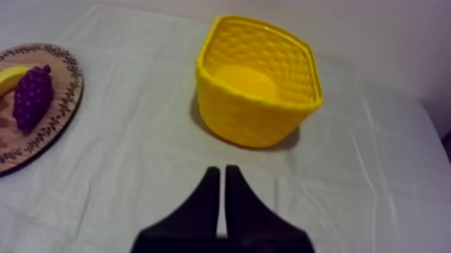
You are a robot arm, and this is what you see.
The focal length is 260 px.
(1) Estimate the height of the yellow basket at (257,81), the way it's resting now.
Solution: 10.7 cm
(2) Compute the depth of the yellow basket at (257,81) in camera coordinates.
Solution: 50.1 cm
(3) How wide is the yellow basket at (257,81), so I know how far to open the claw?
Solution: 16.5 cm
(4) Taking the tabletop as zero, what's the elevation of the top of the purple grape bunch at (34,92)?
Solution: 5.0 cm
